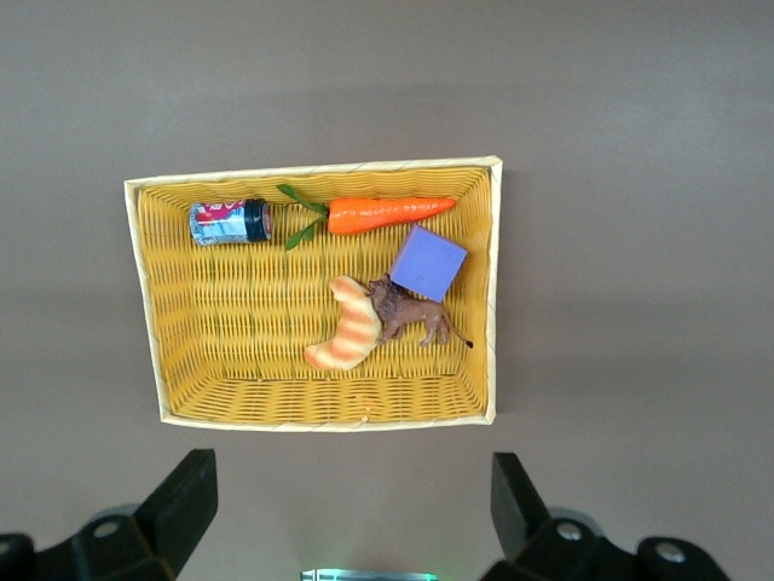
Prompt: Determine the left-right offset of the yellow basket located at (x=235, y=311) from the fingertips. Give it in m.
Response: left: 0.173 m

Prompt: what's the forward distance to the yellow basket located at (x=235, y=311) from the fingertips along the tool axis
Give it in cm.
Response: about 40.7 cm

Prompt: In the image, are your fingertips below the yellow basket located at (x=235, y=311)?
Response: yes

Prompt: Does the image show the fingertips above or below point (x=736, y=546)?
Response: above

